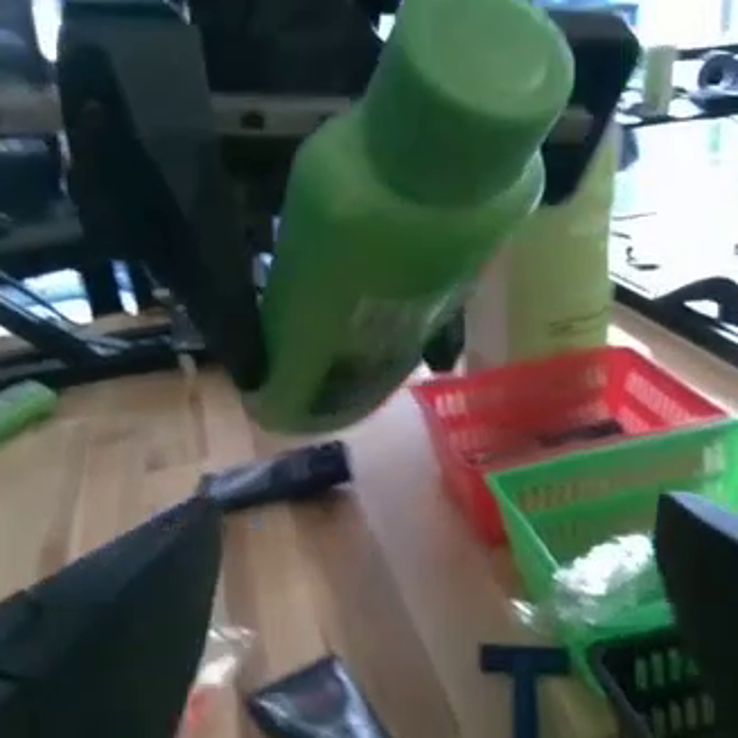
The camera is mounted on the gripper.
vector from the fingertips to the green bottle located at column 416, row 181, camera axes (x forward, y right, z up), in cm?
[-1.8, -0.6, 4.5]
